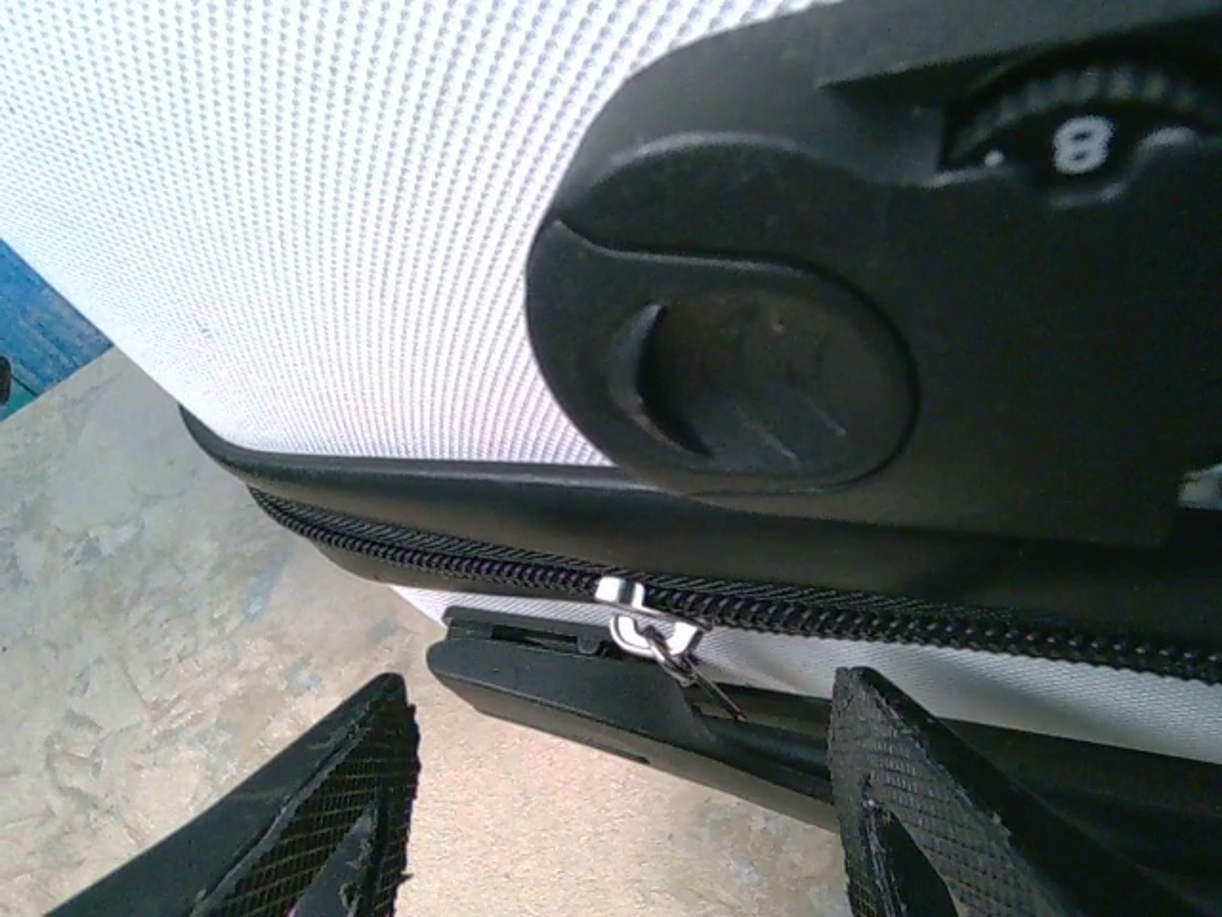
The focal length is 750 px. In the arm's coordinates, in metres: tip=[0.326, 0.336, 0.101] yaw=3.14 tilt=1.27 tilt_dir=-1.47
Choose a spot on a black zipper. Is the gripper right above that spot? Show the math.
Black zipper: at (711, 602)
Where the gripper would land: (764, 899)
Gap right in the picture ≈ 0.014 m (measured parallel to the ground, though from here the point appears left of the landing spot)
Gap up in the picture ≈ 0.010 m
Picture right, in the arm's axes = (cos(yaw), sin(yaw)) = (cos(3.14), sin(3.14)) = (-1.000, 0.002)
Picture up, in the arm's axes = (-sin(yaw), cos(yaw)) = (-0.002, -1.000)
Move = gap right × picture right + gap up × picture up = 0.014 × (-1.000, 0.002) + 0.010 × (-0.002, -1.000) = (-0.014, -0.010) m
Goal = tip + move = (0.326, 0.336) + (-0.014, -0.010) = (0.312, 0.326) m
Length of the move = √((-0.014)² + (-0.010)²) = 0.017 m
Lined up (within 0.02 m)? 0.017 < 0.02, so yes
